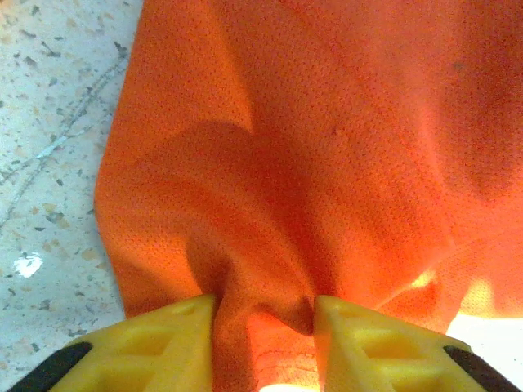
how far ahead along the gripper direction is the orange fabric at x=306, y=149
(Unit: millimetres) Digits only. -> 26
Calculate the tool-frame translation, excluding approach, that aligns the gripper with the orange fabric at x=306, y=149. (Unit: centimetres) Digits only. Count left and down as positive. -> -1.2, -4.1
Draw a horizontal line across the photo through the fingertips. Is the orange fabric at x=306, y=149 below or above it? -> above
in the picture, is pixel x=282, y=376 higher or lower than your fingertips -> lower
